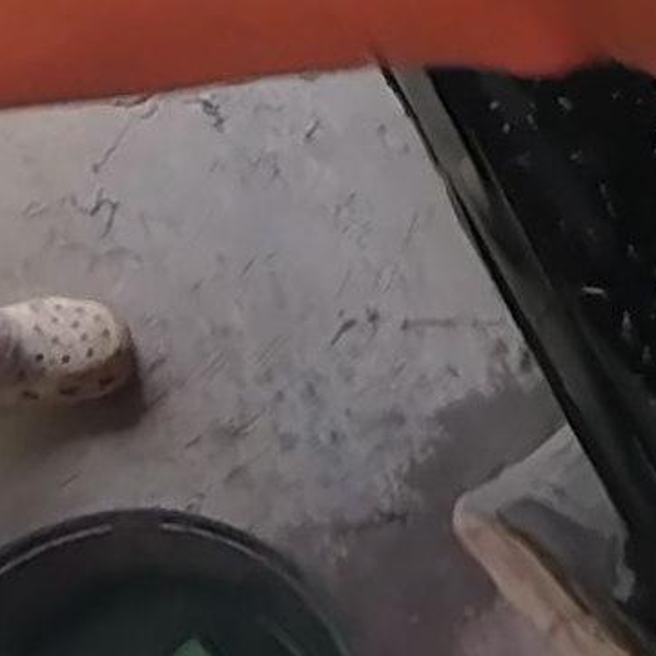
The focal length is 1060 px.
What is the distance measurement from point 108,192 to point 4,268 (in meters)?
0.14

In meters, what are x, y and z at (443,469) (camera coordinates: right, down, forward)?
(0.114, 0.138, 1.046)

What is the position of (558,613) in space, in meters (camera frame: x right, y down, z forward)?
(0.136, 0.167, 0.628)

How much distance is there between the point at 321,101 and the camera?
1.22m

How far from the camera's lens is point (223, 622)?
83.1cm

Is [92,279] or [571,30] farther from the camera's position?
[92,279]

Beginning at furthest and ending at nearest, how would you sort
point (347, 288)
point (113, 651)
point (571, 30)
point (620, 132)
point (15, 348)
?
point (347, 288) → point (15, 348) → point (113, 651) → point (620, 132) → point (571, 30)

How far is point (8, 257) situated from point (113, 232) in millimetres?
114

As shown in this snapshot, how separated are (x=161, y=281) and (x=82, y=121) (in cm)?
22.8

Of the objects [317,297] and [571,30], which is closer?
[571,30]

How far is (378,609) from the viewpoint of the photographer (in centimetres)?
97.8

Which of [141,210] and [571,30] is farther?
[141,210]

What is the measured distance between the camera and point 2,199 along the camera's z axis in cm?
118.5

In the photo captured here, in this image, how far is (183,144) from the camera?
3.940ft

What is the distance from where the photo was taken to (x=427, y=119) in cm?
45.9

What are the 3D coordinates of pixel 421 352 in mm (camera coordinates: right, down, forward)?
(98, 25, 1101)

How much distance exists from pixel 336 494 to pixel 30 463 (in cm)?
30.3

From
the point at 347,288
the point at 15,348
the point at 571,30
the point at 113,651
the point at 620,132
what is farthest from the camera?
the point at 347,288

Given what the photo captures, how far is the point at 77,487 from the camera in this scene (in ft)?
3.48

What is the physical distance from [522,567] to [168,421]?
0.53 m

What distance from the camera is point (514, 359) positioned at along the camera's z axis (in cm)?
109.5

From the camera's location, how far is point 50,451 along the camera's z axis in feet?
3.57

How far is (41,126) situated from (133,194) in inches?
5.54
